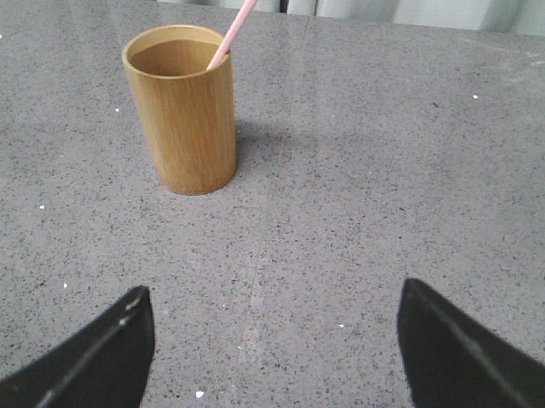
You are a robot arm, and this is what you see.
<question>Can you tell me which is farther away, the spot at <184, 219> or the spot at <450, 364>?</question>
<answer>The spot at <184, 219></answer>
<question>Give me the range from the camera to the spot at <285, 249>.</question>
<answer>About 38.0 cm</answer>
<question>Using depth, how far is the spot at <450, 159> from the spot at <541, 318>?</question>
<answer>About 17.6 cm</answer>
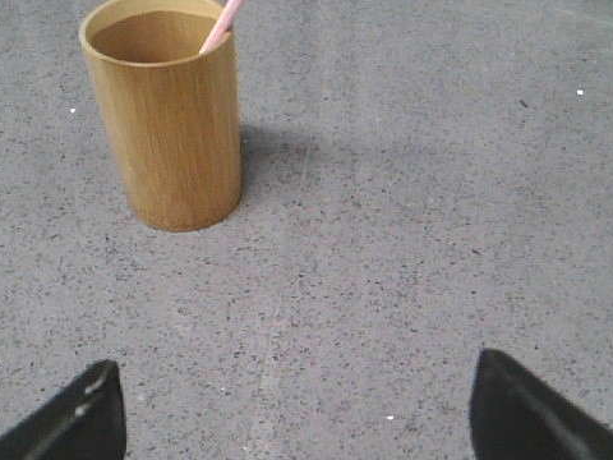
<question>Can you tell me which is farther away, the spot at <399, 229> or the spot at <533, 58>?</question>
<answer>The spot at <533, 58></answer>
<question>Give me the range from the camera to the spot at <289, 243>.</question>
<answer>About 41.2 cm</answer>
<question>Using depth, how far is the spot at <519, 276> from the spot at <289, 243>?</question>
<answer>About 14.7 cm</answer>
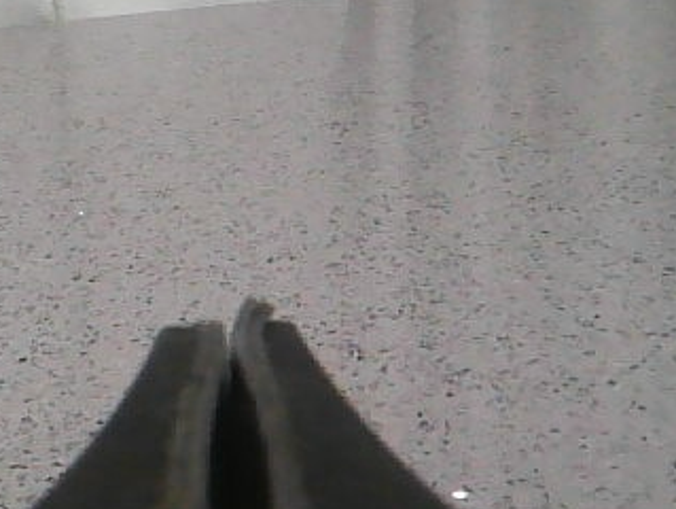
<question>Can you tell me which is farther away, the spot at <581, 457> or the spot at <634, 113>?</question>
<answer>The spot at <634, 113></answer>
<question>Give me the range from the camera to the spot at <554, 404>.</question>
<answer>About 27.3 cm</answer>
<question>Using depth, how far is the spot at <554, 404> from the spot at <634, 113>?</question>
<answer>About 21.7 cm</answer>
